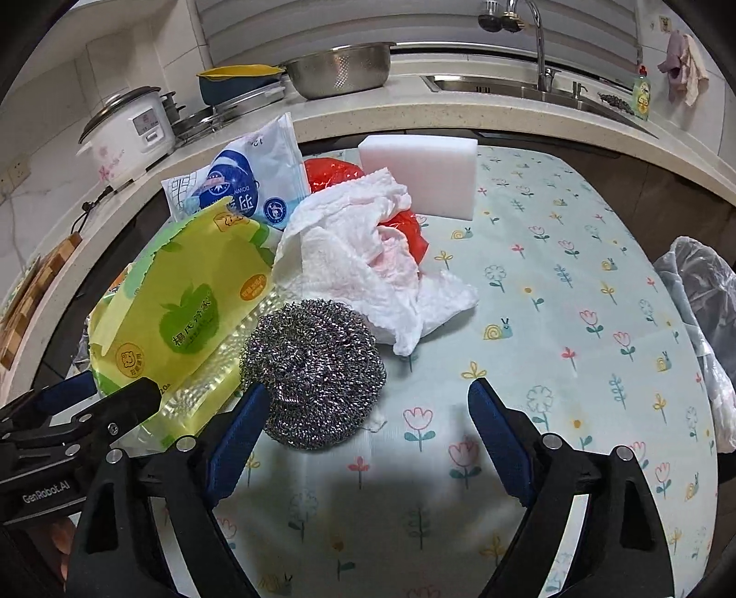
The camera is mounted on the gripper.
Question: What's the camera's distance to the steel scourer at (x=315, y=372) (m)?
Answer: That's 0.118 m.

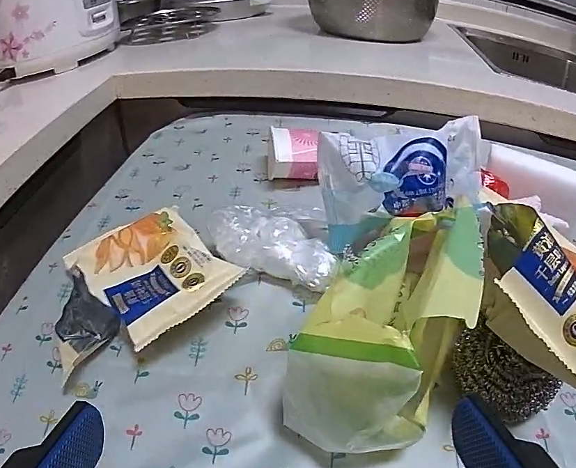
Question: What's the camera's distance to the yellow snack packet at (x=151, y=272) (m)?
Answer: That's 0.296 m.

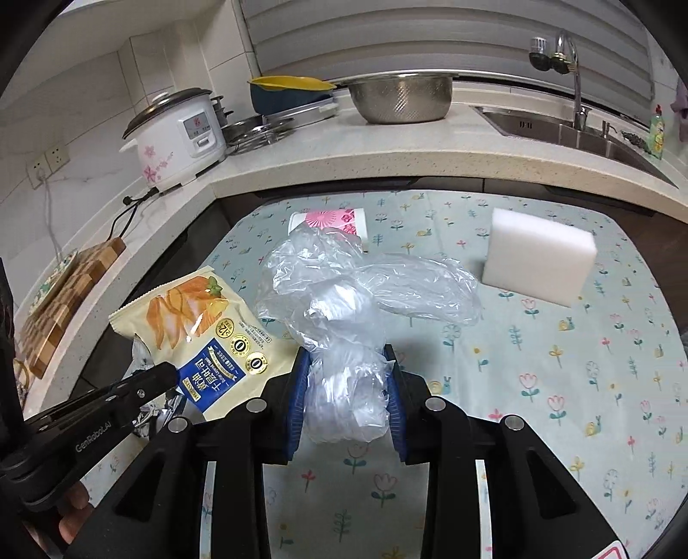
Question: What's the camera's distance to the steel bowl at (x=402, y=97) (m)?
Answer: That's 0.425 m.

